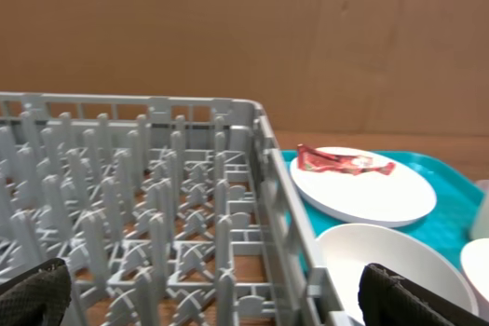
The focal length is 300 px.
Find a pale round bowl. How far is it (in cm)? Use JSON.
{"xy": [357, 245], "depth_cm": 30.0}
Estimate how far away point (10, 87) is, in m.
0.57
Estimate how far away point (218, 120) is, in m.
0.46
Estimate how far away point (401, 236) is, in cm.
28.4
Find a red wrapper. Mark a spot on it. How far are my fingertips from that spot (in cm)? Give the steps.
Where the fingertips would meet: pixel (213, 275), depth ≈ 9.5 cm
Red wrapper: pixel (318, 161), depth ≈ 45.4 cm
Forward = object depth − fingertip depth = 45.4 − 9.5 = 35.9 cm
Right of the fingertips ≈ 15.4 cm
Down from the fingertips ≈ -4.4 cm
Distance = √(forward² + right² + down²) = √(35.9² + 15.4² + (-4.4)²) = 39.3 cm
